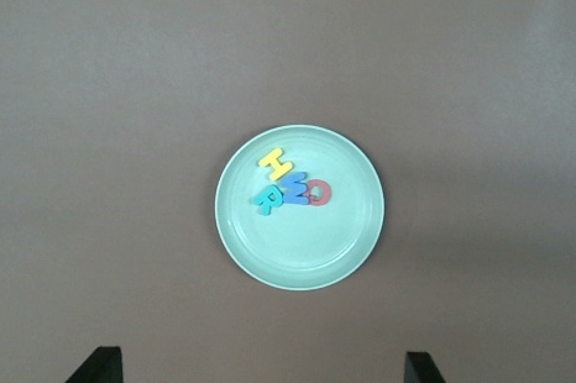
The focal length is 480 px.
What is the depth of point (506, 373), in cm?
62.5
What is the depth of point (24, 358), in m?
0.628
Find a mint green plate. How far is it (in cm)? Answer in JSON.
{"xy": [299, 247], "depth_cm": 59.4}
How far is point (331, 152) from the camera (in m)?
0.574
